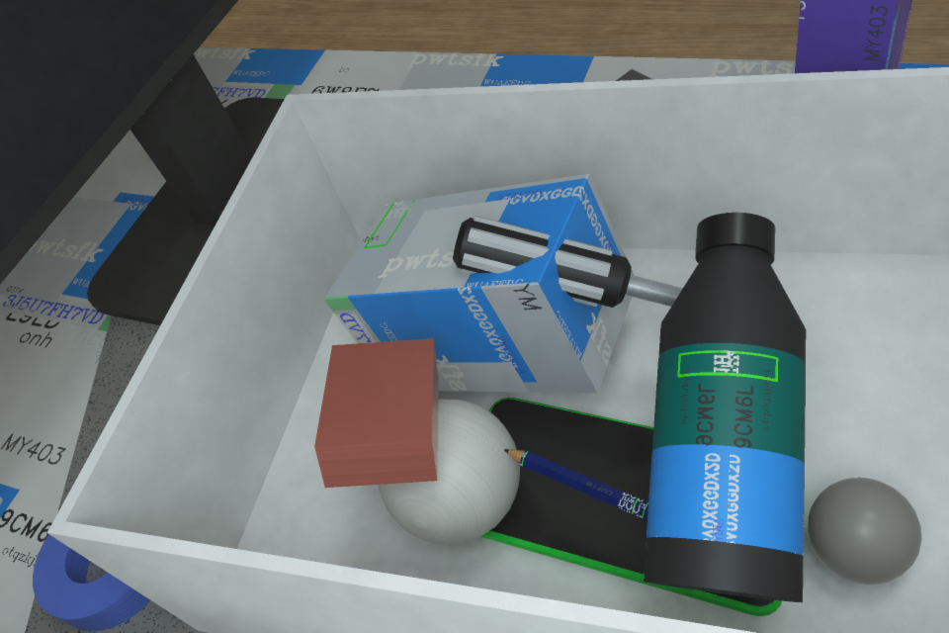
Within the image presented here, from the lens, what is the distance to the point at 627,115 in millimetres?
415

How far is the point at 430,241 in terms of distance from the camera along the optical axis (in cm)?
41.1

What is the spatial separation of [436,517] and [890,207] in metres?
0.277

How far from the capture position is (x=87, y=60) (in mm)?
448

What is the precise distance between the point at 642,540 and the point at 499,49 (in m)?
1.536

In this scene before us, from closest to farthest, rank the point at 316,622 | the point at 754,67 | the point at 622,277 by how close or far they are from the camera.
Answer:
the point at 316,622, the point at 622,277, the point at 754,67

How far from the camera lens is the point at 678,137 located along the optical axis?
41.9 centimetres

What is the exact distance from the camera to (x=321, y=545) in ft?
1.381

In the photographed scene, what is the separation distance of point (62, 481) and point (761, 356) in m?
0.406

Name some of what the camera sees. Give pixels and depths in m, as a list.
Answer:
- screwdriver [572,259]: 0.361 m
- bottle [730,423]: 0.282 m

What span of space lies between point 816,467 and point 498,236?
0.183 meters

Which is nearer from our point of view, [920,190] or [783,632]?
[783,632]

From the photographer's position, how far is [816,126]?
0.394m

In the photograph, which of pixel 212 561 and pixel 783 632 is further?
pixel 783 632

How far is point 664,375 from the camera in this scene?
307 mm

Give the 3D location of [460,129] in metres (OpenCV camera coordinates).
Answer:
(-0.008, -0.101, 0.448)

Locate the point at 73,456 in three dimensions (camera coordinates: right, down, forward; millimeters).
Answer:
(-240, 84, 498)

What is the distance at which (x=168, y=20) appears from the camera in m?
0.495
